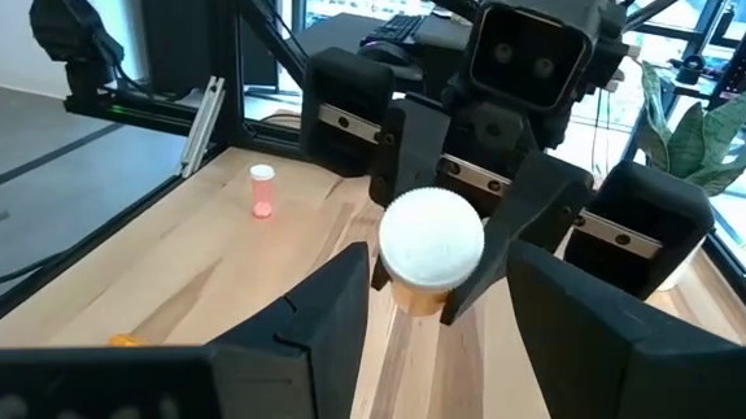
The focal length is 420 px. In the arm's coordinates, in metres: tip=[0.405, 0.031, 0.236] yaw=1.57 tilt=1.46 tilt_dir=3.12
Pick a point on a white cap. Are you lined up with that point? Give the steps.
White cap: pixel (428, 244)
Going straight down, the gripper lands at: (446, 257)
Offset right in the picture ≈ -0.006 m
Offset up in the picture ≈ -0.004 m
Picture right, in the arm's axes = (cos(yaw), sin(yaw)) = (cos(1.57), sin(1.57)) = (0.001, 1.000)
Picture up, in the arm's axes = (-sin(yaw), cos(yaw)) = (-1.000, 0.001)
Move = offset right · picture right + offset up · picture up = -0.006 · (0.001, 1.000) + (-0.004) · (-1.000, 0.001) = (0.004, -0.006) m
Target = tip + move = (0.405, 0.031) + (0.004, -0.006) = (0.409, 0.025) m
Distance to move = √(0.004² + (-0.006)²) = 0.007 m
Lined up (within 0.02 m)? 0.007 < 0.02, so yes
